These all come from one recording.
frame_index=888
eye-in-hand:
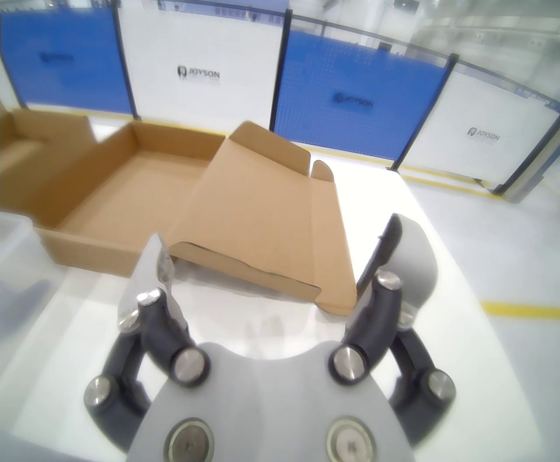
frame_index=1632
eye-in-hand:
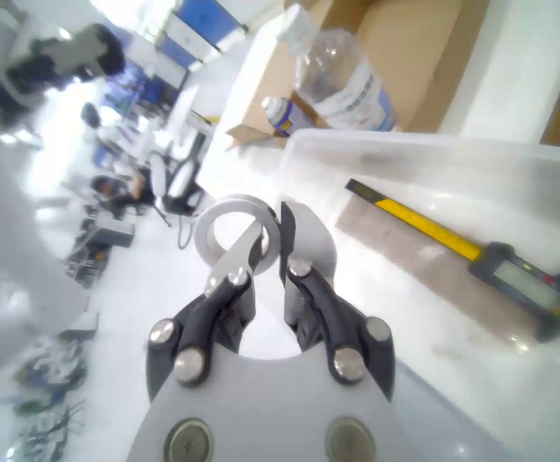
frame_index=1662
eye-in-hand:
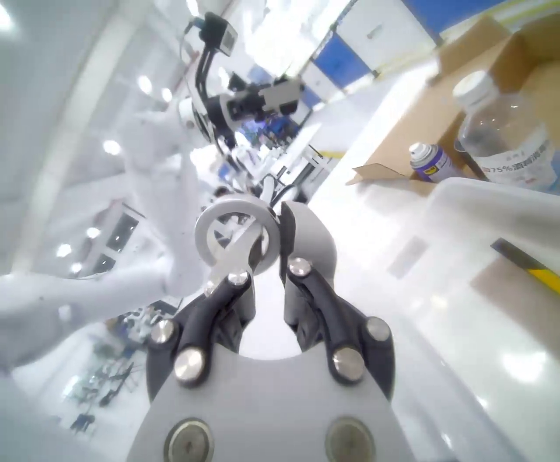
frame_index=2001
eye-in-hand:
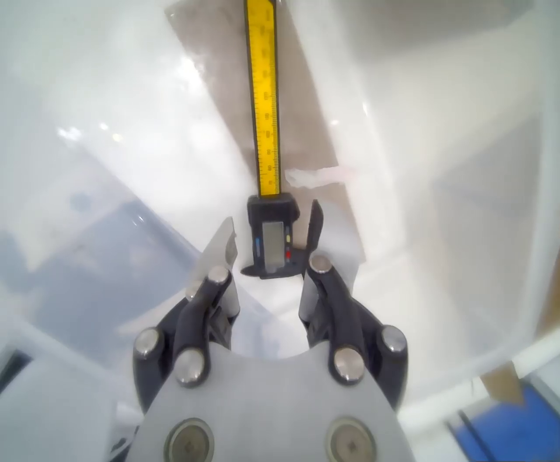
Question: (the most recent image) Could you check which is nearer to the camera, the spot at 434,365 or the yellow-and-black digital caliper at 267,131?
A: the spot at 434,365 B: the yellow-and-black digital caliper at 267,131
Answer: B: the yellow-and-black digital caliper at 267,131

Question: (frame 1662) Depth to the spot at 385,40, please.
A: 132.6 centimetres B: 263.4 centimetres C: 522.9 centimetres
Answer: B: 263.4 centimetres

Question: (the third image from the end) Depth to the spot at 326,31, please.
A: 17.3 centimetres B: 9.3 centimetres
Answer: A: 17.3 centimetres

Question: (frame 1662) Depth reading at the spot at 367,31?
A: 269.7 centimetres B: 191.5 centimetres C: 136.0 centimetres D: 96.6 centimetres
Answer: A: 269.7 centimetres

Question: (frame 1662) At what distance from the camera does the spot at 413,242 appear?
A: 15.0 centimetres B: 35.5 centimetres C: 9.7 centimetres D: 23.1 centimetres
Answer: B: 35.5 centimetres

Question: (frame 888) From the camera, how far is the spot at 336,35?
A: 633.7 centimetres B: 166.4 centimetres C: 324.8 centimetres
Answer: B: 166.4 centimetres

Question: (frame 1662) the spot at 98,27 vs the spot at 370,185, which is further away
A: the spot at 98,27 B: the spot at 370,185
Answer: A: the spot at 98,27

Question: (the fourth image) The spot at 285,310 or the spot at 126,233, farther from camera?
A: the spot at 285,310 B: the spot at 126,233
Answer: A: the spot at 285,310

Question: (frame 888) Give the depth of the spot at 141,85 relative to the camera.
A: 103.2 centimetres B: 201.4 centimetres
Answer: B: 201.4 centimetres

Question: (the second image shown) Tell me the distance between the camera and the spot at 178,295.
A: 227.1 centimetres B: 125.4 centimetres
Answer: A: 227.1 centimetres

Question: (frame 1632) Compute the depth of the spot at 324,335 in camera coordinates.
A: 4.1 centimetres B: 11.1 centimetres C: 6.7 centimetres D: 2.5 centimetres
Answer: C: 6.7 centimetres

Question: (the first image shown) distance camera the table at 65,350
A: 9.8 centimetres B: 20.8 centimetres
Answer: B: 20.8 centimetres

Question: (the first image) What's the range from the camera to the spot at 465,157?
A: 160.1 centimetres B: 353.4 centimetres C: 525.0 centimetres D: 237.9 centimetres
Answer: D: 237.9 centimetres

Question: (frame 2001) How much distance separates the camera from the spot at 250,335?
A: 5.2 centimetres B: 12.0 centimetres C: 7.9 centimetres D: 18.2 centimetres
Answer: D: 18.2 centimetres

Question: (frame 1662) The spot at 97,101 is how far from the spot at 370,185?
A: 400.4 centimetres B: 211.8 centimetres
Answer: A: 400.4 centimetres

